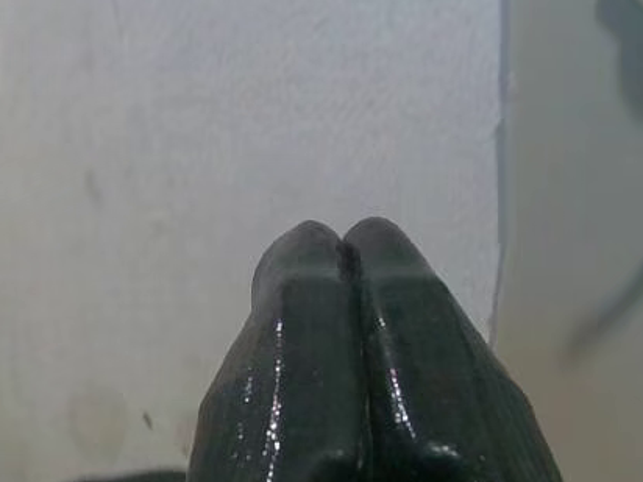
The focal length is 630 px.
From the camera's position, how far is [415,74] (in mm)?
162

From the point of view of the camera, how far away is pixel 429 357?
0.215ft

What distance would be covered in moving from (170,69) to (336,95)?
0.09 meters

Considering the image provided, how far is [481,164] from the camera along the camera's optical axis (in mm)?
150

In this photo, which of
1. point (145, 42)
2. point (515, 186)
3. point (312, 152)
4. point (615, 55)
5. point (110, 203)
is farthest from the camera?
point (110, 203)

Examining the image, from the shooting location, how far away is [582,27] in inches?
5.01

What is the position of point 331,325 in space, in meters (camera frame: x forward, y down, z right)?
(0.069, 0.009, 0.001)

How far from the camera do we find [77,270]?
1.099 ft

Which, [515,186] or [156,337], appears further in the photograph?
[156,337]

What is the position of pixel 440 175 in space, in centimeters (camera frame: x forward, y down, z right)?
(16.0, -1.7, 3.0)

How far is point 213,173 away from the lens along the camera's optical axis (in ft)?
0.76

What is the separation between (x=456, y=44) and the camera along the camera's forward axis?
152mm

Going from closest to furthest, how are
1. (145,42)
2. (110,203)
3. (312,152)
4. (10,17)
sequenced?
(312,152) < (145,42) < (110,203) < (10,17)

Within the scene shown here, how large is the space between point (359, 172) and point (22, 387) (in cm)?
35.6

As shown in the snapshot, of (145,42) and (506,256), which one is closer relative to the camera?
(506,256)

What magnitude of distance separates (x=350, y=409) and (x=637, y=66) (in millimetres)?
96

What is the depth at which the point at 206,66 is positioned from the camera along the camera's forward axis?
0.743ft

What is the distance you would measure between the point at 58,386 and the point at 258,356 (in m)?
0.36

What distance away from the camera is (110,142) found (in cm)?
28.9

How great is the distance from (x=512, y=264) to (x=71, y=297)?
274 mm

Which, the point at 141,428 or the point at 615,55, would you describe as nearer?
the point at 615,55

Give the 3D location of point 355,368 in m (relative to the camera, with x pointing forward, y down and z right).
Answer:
(0.065, 0.013, 0.003)

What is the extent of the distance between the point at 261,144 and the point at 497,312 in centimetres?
9.9
